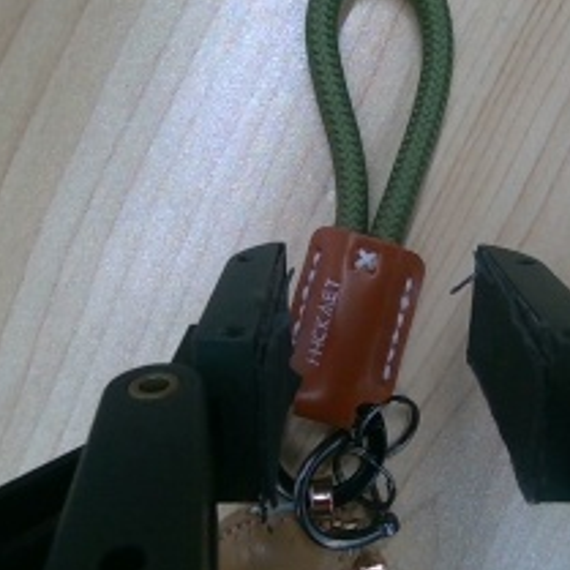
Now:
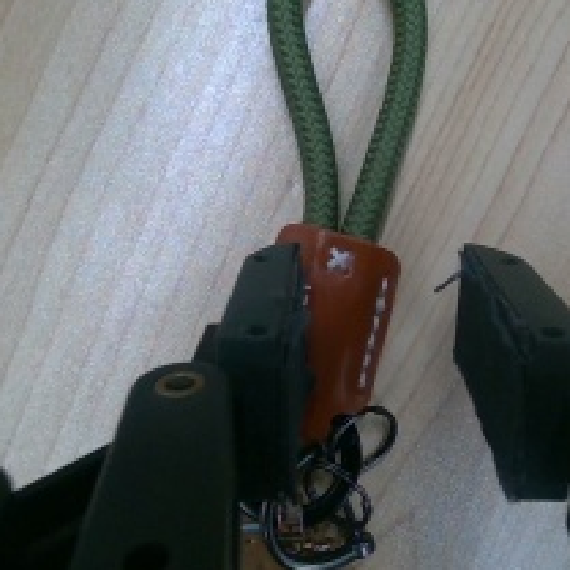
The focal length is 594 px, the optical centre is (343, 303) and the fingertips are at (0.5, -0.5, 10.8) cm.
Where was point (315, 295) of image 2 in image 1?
[343, 292]
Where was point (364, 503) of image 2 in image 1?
[389, 484]
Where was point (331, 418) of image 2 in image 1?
[356, 407]
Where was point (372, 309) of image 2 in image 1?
[396, 307]
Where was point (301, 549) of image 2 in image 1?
[331, 527]
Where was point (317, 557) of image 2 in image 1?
[345, 535]
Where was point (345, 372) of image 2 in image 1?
[371, 364]
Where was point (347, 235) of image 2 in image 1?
[374, 238]
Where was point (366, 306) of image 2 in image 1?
[391, 304]
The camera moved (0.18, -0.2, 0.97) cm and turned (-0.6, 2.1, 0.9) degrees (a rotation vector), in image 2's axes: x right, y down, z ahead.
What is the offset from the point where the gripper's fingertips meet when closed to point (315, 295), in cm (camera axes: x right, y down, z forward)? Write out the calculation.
Same point in image 1: (343, 292)
Lens distortion: small
Corrected for the turn = (343, 292) rotated by (0.6, -2.1, -0.9) degrees = (321, 286)
Shift in y = 286 − 295 = -9 px, too small to triangulate
Depth by eye ≈ 11.2 cm
Right of the camera = (x − centre x) × depth / focal length = (315 − 343) × 11.2 / 594 = -0.5 cm
Down from the camera = (y − centre y) × depth / focal length = (295 − 303) × 11.2 / 594 = -0.2 cm
Offset = (right, down, depth) − fingertips = (-0.5, -0.2, 11.2) − (0.5, -0.5, 10.8) = (-1.0, 0.3, 0.4) cm
Between the fingers? yes
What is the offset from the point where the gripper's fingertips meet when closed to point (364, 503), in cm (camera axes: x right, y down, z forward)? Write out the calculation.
Same point in image 1: (389, 484)
Lens distortion: small
Corrected for the turn = (389, 484) rotated by (0.6, -2.1, -0.9) degrees = (370, 476)
Shift in y = 476 − 503 = -27 px
Pixels from centre = 476 − 303 = 173 px
Depth = (focal length × move down − pixels from centre × move ahead) / shift = (594 × (-0.2) − 173 × 0.97) / (-27) = (-118.8 − 167.81) / (-27) = -286.61 / (-27) = 10.6 cm
Right of the camera = (x − centre x) × depth / focal length = (364 − 343) × 10.6 / 594 = 0.4 cm
Down from the camera = (y − centre y) × depth / focal length = (503 − 303) × 10.6 / 594 = 3.6 cm
Offset = (right, down, depth) − fingertips = (0.4, 3.6, 10.6) − (0.5, -0.5, 10.8) = (-0.1, 4.1, -0.2) cm
Between the fingers? no
